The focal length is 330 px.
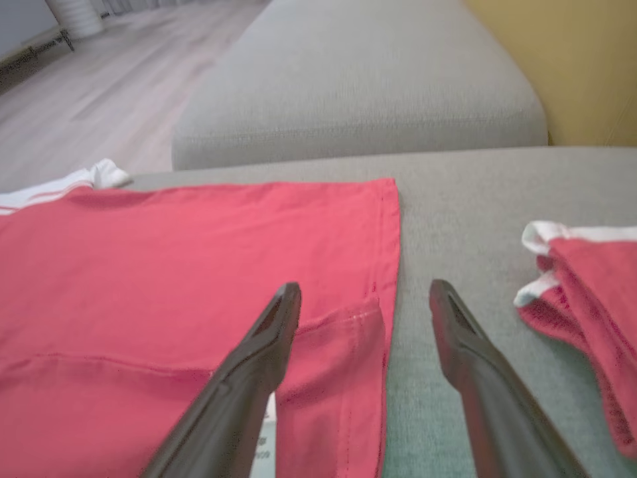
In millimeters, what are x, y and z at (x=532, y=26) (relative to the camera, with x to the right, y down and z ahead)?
(354, -356, 517)

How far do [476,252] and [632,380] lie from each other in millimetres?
106

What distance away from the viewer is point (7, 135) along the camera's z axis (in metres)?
1.568

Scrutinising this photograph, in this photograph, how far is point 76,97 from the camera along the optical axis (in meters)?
1.778

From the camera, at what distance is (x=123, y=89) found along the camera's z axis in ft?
5.763

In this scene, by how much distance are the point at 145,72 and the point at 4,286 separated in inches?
79.17

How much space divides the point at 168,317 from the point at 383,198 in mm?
162

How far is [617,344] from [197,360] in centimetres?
19.1

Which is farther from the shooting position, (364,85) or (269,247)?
(364,85)

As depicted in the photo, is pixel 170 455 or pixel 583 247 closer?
pixel 170 455

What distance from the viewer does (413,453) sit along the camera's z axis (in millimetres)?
127

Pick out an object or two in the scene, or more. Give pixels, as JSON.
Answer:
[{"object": "hem", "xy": [346, 332]}]

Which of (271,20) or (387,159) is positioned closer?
(387,159)

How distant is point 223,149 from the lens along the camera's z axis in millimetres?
478

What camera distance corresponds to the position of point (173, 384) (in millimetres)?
160

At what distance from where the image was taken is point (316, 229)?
0.234 m

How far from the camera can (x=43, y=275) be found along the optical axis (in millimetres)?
246

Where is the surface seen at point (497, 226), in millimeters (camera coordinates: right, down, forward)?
(123, -9, 212)
